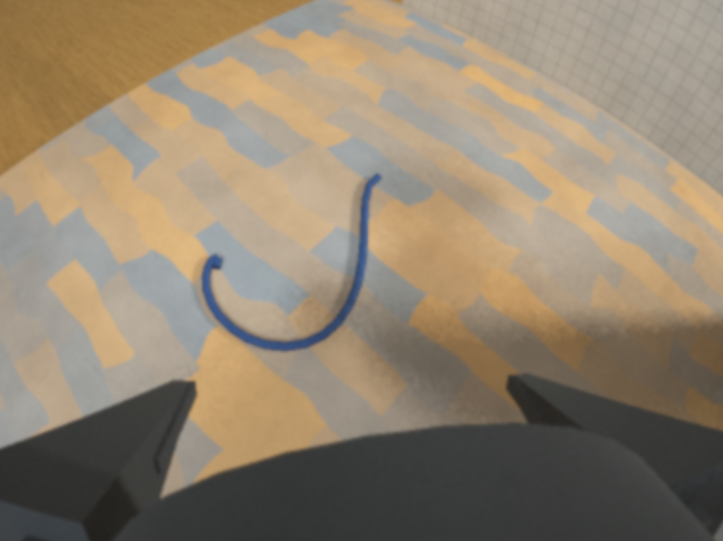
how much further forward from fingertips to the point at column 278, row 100 32.6 centimeters
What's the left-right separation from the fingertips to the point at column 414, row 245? right 6.0 centimeters
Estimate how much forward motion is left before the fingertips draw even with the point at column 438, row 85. 34.7 centimeters
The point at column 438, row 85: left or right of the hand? right
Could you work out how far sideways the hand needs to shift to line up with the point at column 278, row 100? left 4.2 centimeters
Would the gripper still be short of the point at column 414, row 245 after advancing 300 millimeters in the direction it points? no
